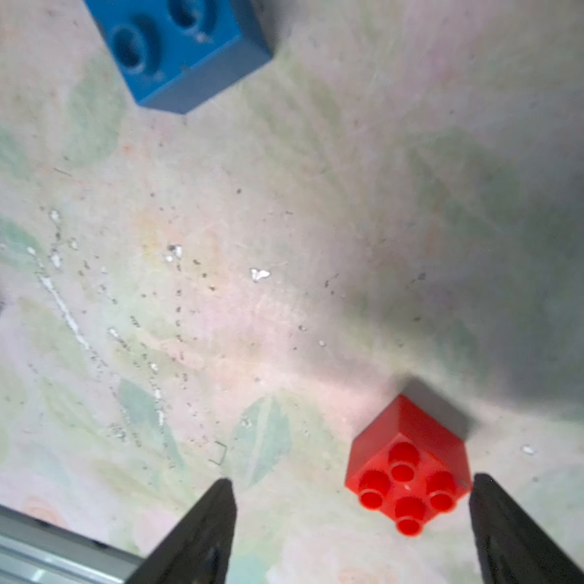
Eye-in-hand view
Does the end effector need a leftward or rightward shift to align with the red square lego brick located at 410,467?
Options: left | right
right
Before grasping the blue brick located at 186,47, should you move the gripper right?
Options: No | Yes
No
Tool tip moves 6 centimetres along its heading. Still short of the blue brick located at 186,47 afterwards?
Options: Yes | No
No
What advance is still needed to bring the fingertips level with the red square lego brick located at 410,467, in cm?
1.1 centimetres
